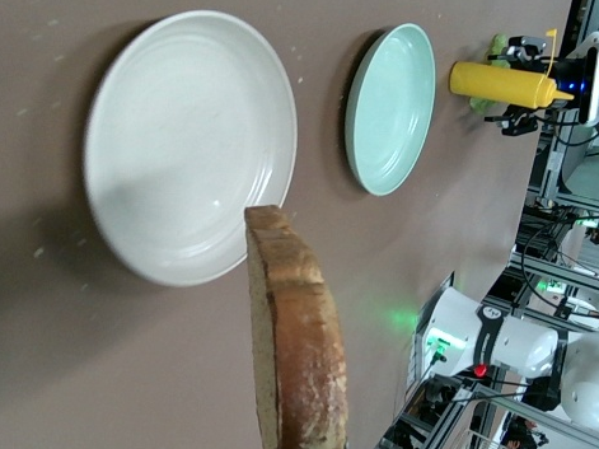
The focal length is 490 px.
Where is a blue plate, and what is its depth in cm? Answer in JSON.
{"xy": [391, 103], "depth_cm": 61.6}
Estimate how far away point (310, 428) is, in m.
0.122
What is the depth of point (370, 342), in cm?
84.1
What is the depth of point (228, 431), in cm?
55.7
